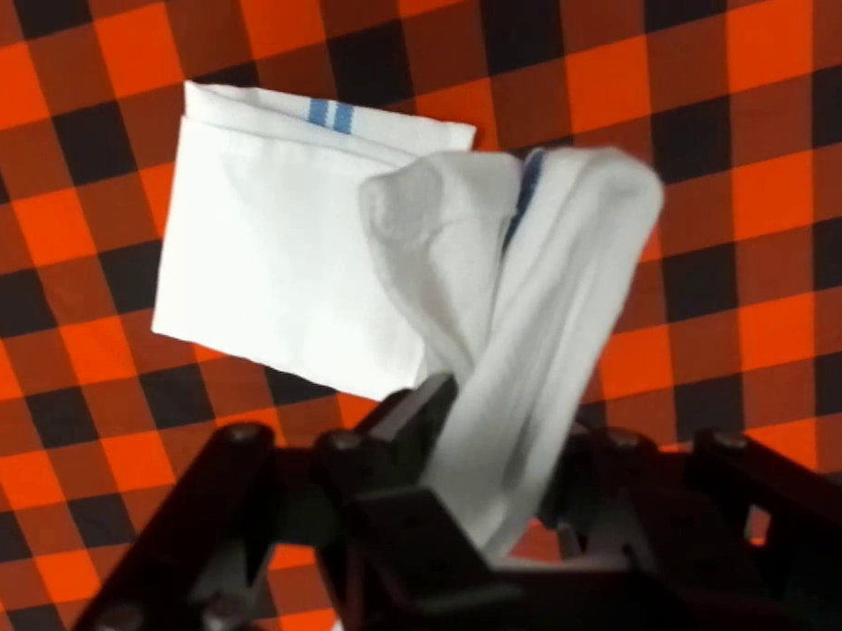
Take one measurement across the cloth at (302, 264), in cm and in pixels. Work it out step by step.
True span ≈ 16.4 cm
Opposite edges: (284, 371), (330, 102)
Span in pixels = sqrt((330 - 284)^2 + (371 - 102)^2) = 273 px
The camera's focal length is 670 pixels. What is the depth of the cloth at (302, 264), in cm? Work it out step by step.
Distance = focal length * true span / span in pixels = 670 * 16.4 / 273 = 40.2 cm
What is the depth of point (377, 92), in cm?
36.9
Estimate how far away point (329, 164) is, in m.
0.381
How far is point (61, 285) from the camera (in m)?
0.419
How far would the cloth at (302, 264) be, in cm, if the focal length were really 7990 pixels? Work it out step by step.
Distance = focal length * true span / span in pixels = 7990 * 16.4 / 273 = 480.0 cm
